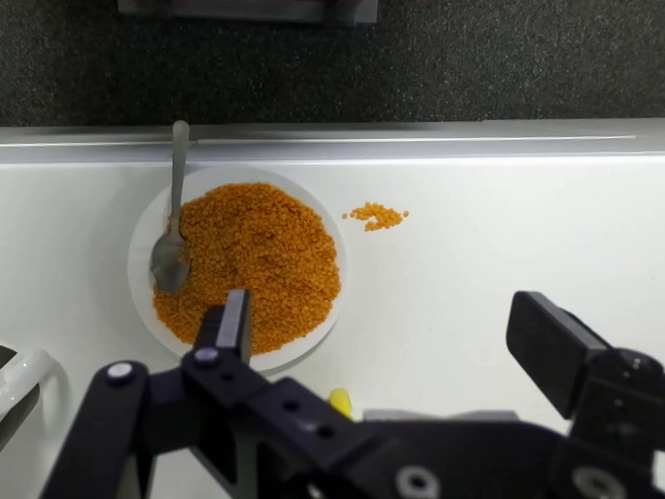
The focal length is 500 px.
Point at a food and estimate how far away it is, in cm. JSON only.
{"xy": [259, 241], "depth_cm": 41.3}
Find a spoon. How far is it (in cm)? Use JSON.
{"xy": [170, 258], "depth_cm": 42.0}
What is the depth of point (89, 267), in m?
0.430
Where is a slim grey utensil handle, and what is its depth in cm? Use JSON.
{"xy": [182, 129], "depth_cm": 36.4}
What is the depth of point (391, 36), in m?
1.205
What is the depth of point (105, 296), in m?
0.438
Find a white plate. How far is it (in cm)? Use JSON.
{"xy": [210, 177], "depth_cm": 41.0}
